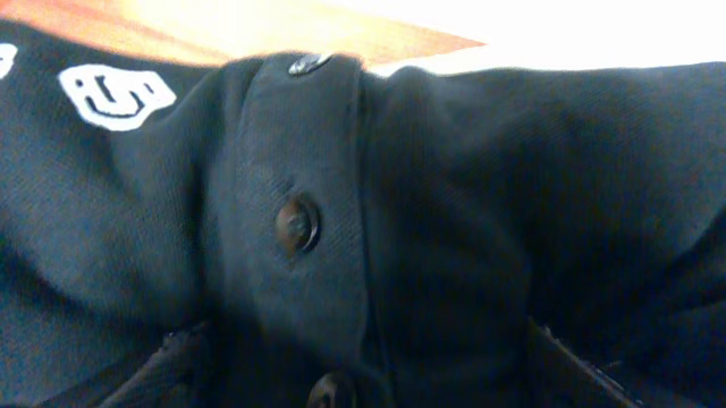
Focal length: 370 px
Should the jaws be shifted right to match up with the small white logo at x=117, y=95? Nope
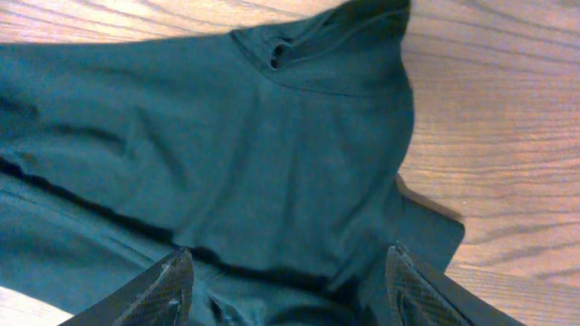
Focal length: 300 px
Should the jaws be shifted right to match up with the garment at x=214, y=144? Nope
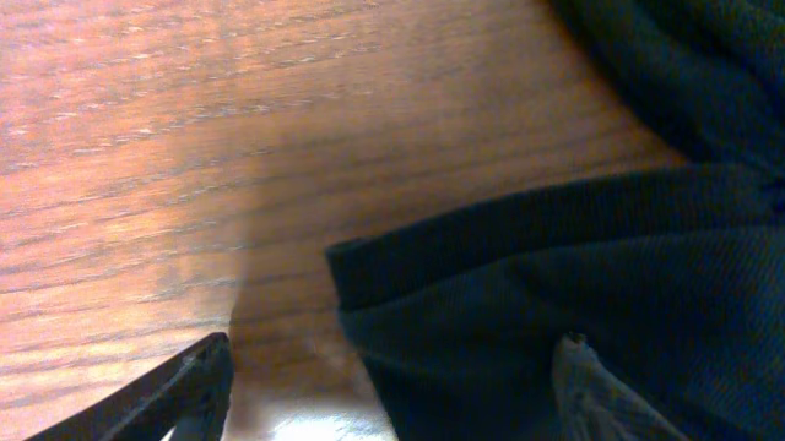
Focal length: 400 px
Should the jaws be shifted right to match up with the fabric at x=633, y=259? Yep
